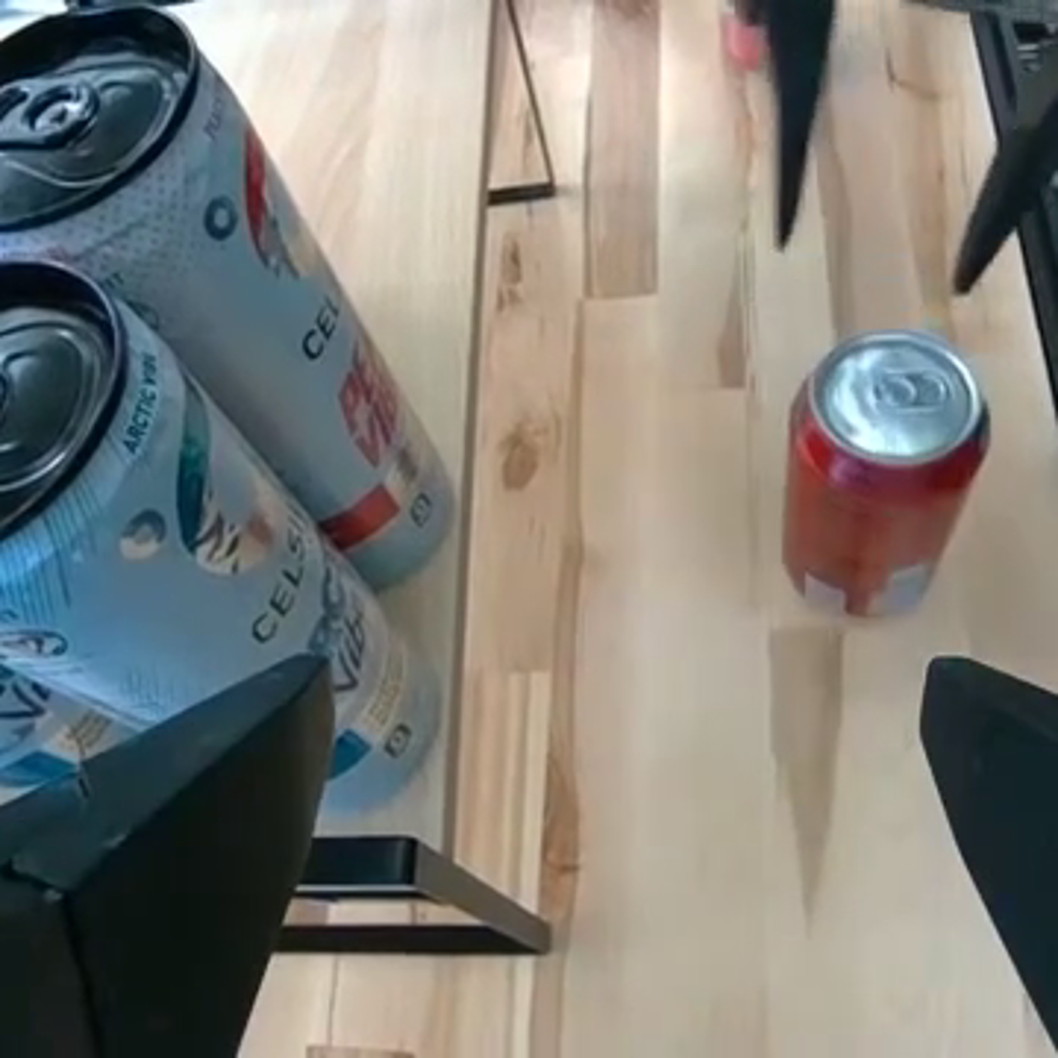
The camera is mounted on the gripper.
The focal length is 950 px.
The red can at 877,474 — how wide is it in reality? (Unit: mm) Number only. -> 61
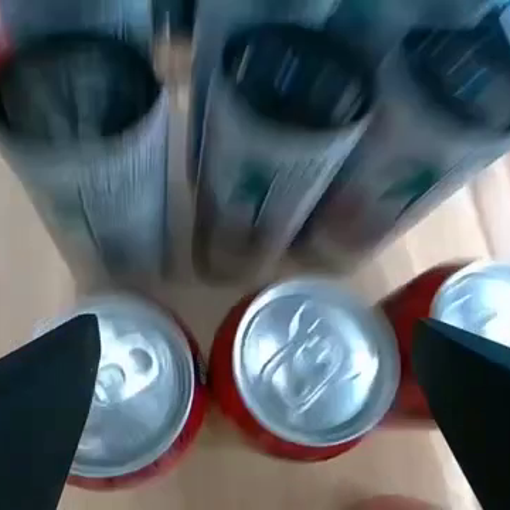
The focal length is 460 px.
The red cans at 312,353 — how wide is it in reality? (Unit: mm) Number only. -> 57
